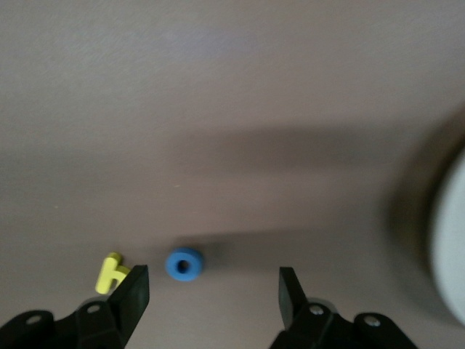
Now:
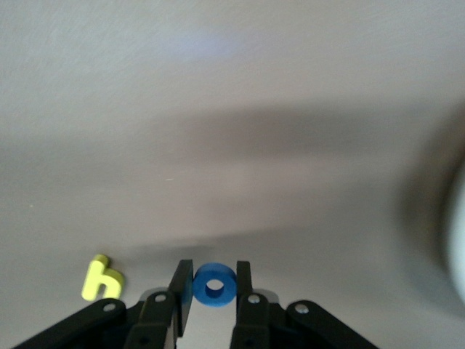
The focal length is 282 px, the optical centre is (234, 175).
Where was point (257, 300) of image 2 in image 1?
on the gripper
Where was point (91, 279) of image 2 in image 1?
[104, 275]
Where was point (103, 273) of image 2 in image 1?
[115, 269]
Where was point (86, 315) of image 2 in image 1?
on the gripper
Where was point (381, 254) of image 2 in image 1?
[369, 258]
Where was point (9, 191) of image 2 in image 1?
[35, 192]
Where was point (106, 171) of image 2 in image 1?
[122, 177]
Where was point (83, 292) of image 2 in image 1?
[97, 287]
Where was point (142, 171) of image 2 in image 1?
[153, 177]
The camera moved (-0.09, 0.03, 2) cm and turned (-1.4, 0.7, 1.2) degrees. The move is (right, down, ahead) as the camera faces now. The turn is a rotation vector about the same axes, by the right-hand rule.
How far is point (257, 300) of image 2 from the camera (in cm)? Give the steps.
Same point in image 1: it moves with the camera, so can't triangulate
Estimated depth ≈ 11.6 cm
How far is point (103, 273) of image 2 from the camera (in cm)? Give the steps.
Same point in image 1: (115, 269)
Lens distortion: small
Without the rotation = (115, 269) rotated by (1.4, -0.7, -1.2) degrees = (114, 264)
Shift in x = 114 - 103 = 11 px
Pixels from centre = 114 - 234 = -120 px
Depth = (focal length * move right - pixels from centre * move ahead) / shift = (282 * (-0.09) - (-120) * 2) / 11 = (-25.38 - (-240)) / 11 = 214.62 / 11 = 19.5 cm
